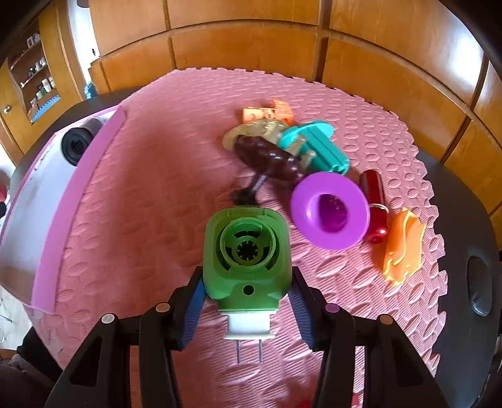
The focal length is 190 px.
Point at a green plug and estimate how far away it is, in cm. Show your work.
Location: (246, 275)
Endpoints: (204, 283), (291, 283)
Apparent size = 291 - 204 = 87 px
Actual size: about 4.7 cm
Depth = focal length * actual size / apparent size = 190 * 4.7 / 87 = 10.3 cm
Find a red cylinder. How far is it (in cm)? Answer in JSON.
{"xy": [370, 180], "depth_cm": 15.0}
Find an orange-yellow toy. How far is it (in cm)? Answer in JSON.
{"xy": [403, 252], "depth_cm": 11.0}
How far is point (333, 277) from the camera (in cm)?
12.8
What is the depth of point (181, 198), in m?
0.164
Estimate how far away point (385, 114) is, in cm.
27.8
